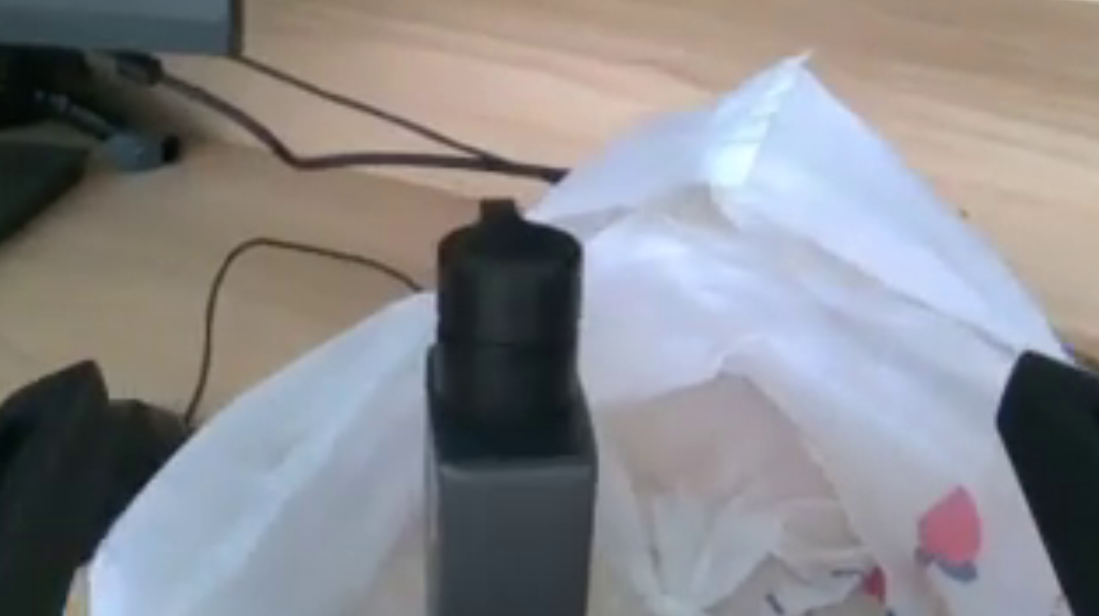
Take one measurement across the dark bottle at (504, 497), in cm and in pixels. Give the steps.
Actual size ≈ 3.0 cm
Edge pixels: (428, 497), (593, 497)
Apparent size = 593 - 428 = 165 px
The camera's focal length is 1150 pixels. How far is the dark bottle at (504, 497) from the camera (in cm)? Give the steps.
Distance from the camera = focal length · actual size / apparent size = 1150 · 3.0 / 165 = 20.9 cm
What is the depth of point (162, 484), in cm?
27.7
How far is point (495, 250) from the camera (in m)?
0.20
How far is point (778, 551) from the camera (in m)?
0.34
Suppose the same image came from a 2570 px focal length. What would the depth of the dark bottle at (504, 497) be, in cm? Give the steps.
Distance from the camera = focal length · actual size / apparent size = 2570 · 3.0 / 165 = 46.7 cm
